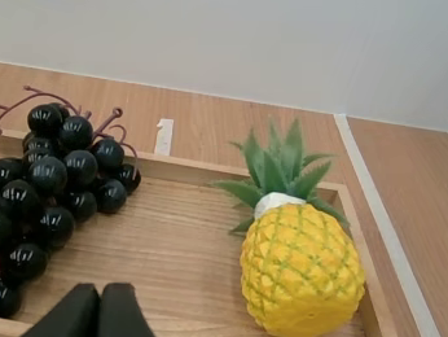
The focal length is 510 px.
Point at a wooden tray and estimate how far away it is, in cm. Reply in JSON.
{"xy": [170, 244], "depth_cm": 30.4}
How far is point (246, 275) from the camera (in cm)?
24.6
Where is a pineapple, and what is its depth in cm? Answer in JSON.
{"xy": [302, 281], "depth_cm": 22.5}
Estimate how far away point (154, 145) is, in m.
0.404
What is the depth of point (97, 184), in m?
0.311
